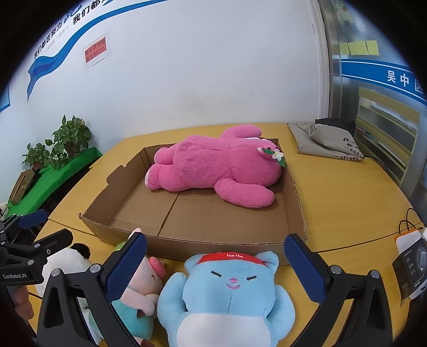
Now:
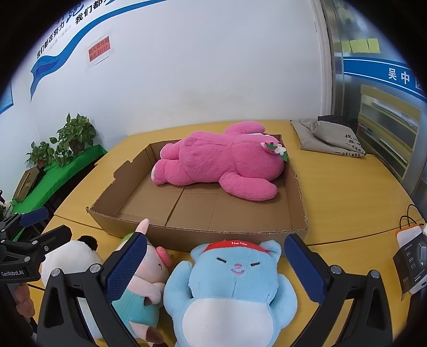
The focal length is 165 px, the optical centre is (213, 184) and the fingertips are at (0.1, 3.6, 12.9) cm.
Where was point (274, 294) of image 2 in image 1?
[271, 307]
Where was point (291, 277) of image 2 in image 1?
[289, 286]
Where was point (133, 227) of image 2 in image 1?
[125, 235]
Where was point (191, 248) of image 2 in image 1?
[185, 258]
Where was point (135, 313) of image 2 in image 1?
[129, 324]
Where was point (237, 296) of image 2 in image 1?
[233, 311]
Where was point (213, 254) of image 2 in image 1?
[208, 267]
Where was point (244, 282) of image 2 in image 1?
[240, 296]
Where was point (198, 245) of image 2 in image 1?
[193, 255]
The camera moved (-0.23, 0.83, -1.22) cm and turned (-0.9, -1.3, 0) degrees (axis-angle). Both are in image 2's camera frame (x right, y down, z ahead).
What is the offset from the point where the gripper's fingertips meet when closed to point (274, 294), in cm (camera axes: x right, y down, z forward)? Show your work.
In image 1: (271, 307)
Lens distortion: too large to triangulate
Depth ≈ 15.7 cm
Right of the camera ≈ 7.3 cm
Down from the camera ≈ 13.3 cm
From the fingertips = (right, down, depth) − fingertips = (7.3, 13.3, 15.7) − (0.1, 3.6, 12.9) = (7.2, 9.7, 2.8) cm
Between the fingers? no
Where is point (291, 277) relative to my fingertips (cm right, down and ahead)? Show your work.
In image 1: (289, 286)
Lens distortion: too large to triangulate
Depth ≈ 21.5 cm
Right of the camera ≈ 12.5 cm
Down from the camera ≈ 15.1 cm
From the fingertips = (right, down, depth) − fingertips = (12.5, 15.1, 21.5) − (0.1, 3.6, 12.9) = (12.4, 11.5, 8.6) cm
Between the fingers? no
